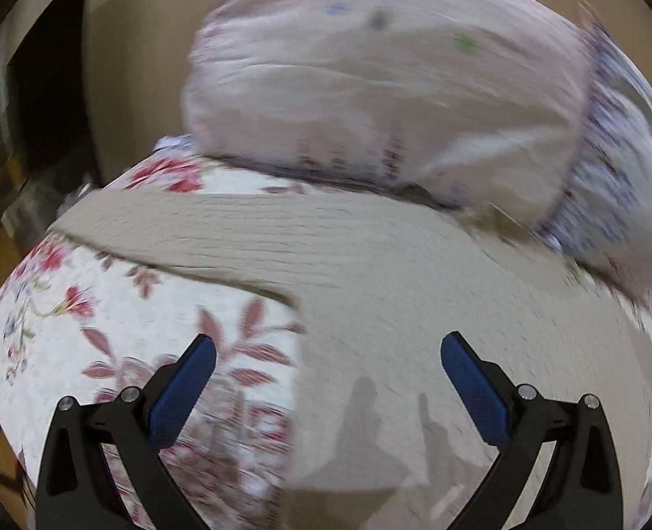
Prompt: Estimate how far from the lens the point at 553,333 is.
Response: Roughly 19cm.

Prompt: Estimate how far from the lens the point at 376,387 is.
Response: Roughly 15cm.

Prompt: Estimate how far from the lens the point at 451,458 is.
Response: Roughly 12cm.

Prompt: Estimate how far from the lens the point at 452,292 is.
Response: Roughly 21cm.

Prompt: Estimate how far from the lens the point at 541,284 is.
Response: Roughly 23cm.

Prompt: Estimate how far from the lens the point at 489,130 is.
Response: Roughly 20cm.

